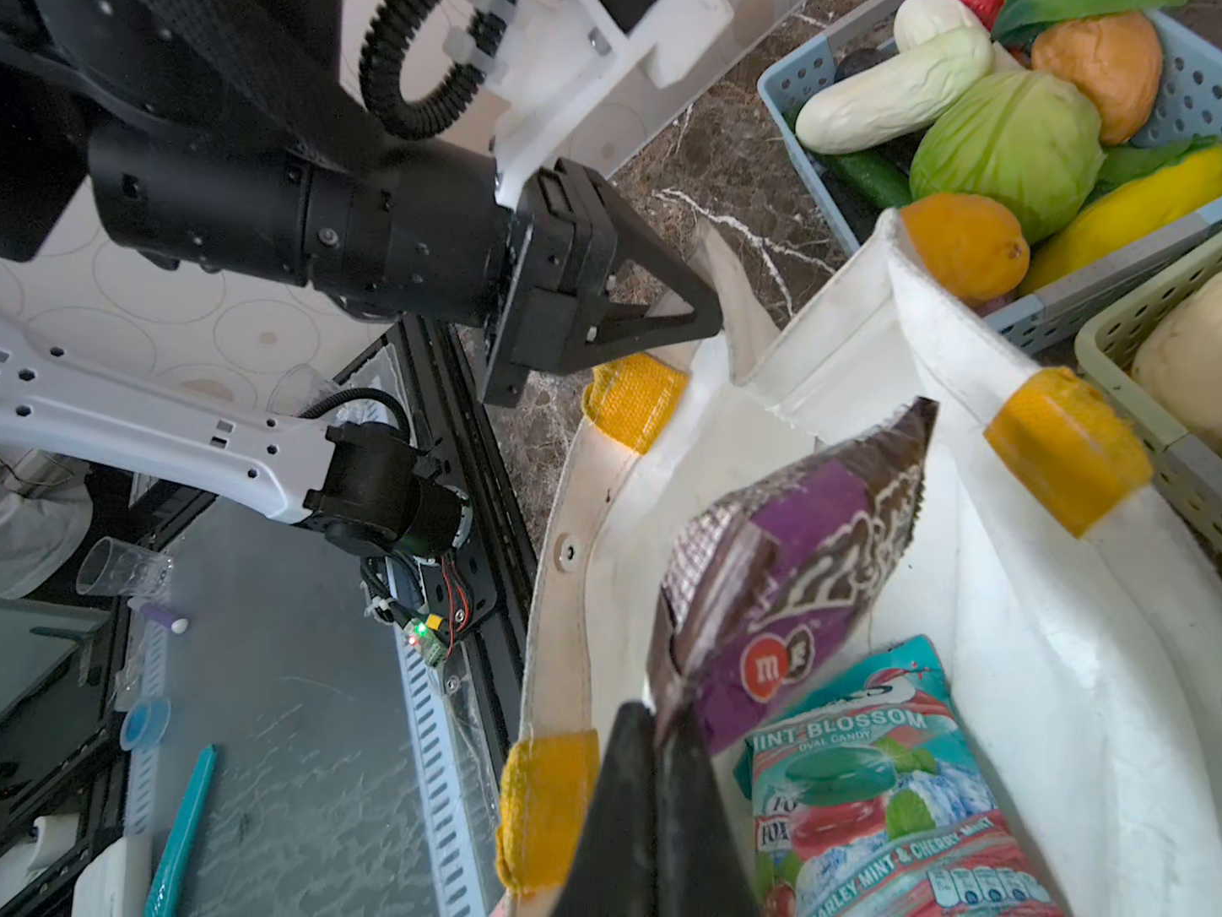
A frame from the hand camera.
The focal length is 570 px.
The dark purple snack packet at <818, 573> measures 3.1 cm across.
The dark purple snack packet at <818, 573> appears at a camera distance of 8.7 cm.
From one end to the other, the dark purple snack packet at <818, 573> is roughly 7.2 cm.
